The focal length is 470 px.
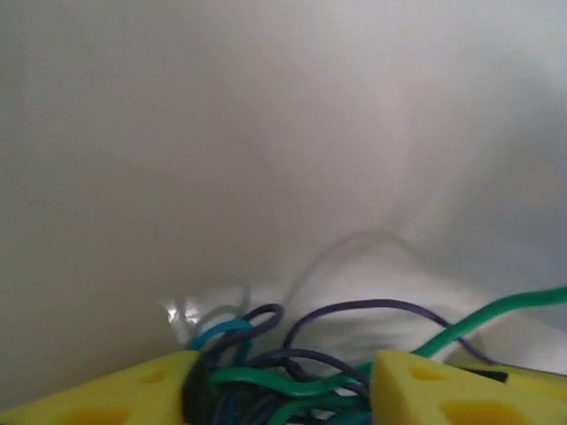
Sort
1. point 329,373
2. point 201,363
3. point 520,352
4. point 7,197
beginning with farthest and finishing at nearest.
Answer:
point 520,352 → point 329,373 → point 201,363 → point 7,197

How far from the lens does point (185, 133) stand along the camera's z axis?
8.3 cm

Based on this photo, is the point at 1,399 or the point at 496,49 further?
the point at 496,49

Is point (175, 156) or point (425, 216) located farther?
point (425, 216)

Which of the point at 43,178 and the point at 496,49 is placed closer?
the point at 43,178

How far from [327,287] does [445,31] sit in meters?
0.070

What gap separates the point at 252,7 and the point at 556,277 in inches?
7.43

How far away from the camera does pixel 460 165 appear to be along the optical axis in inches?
5.41

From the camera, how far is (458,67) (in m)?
0.124

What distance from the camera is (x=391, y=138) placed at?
11.6 cm

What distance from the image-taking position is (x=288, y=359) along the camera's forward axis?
11.7 centimetres

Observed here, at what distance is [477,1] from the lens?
12.0 cm

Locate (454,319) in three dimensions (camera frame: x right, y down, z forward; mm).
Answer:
(59, 37, 163)

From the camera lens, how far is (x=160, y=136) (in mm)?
81

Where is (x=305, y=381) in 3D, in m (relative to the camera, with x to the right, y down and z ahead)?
(0.006, 0.042, 0.119)

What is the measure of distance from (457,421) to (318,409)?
5.6cm

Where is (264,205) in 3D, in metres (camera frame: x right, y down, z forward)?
(-0.004, -0.001, 0.099)

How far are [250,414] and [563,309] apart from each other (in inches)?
7.15

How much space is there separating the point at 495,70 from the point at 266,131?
80 mm

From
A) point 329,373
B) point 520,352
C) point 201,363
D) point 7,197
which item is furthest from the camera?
point 520,352

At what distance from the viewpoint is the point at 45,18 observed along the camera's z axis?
65 mm

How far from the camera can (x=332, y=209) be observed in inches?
4.37
